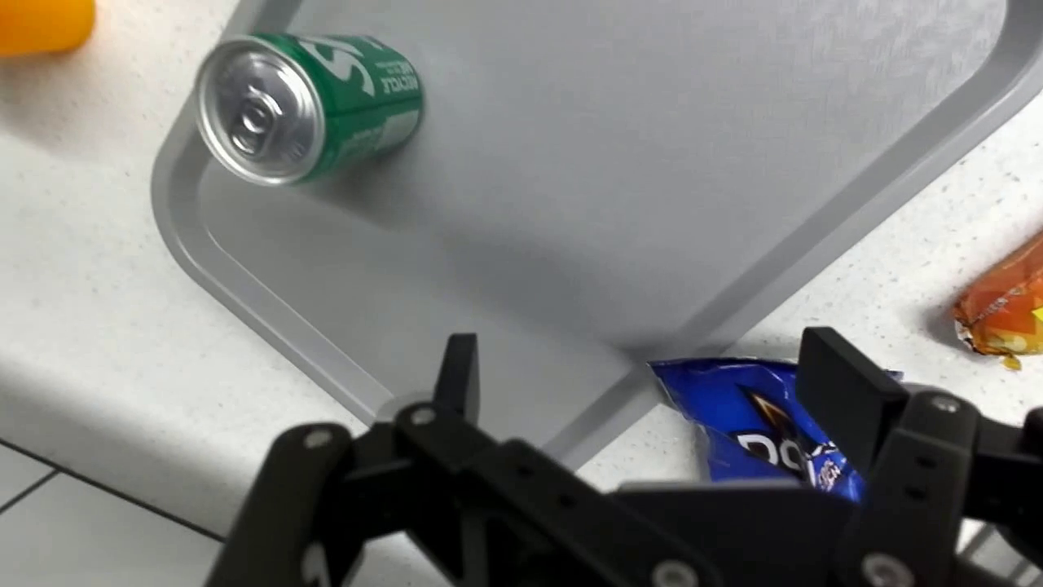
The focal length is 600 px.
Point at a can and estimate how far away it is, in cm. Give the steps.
Position in the image: (310, 100)
Endpoints: (308, 36), (308, 179)
Span in pixels = 179 - 36 = 143 px
Actual span ≈ 5.5 cm
Distance = focal length × actual span / span in pixels = 600 × 5.5 / 143 = 23.1 cm
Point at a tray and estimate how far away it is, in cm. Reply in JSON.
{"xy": [668, 145], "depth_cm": 30.1}
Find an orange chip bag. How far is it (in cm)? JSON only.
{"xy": [997, 312], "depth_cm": 28.7}
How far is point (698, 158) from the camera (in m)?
0.30
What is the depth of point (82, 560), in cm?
42.5
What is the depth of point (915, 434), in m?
0.10
